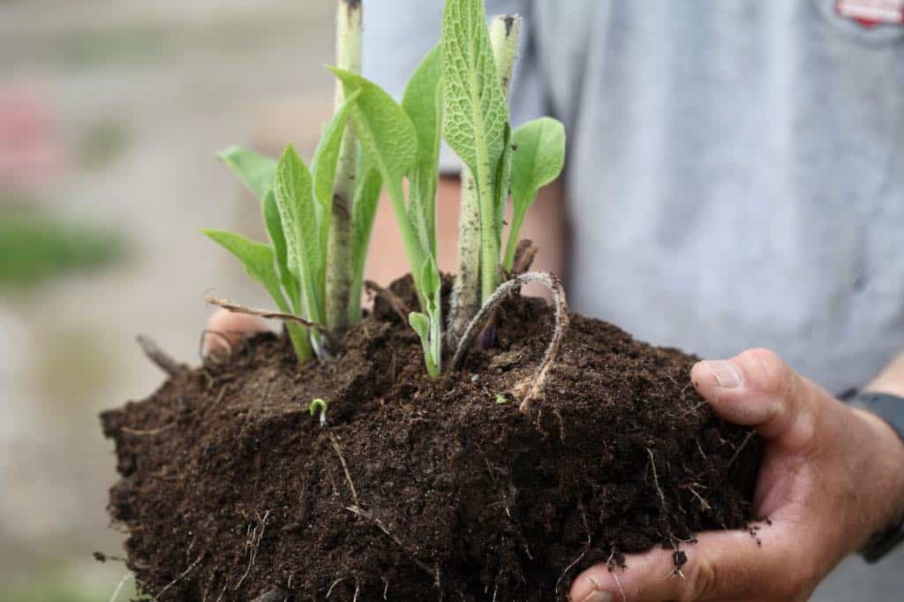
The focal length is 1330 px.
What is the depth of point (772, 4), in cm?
75.4
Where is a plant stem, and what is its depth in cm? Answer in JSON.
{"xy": [477, 207], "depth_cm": 52.7}
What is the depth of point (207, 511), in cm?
52.4
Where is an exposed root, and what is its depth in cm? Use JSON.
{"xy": [553, 346], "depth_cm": 47.8}
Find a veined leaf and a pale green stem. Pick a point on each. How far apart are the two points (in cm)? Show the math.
Veined leaf: pixel (428, 143), depth: about 54.8 cm
Pale green stem: pixel (466, 261), depth: about 53.3 cm
Difference in the image plane: about 5.2 cm
Depth difference = 54.8 - 53.3 = 1.5 cm
Distance = sqrt(difference in the image plane^2 + depth difference^2) = sqrt(5.2^2 + 1.5^2) = 5.4 cm
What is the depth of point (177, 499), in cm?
53.9
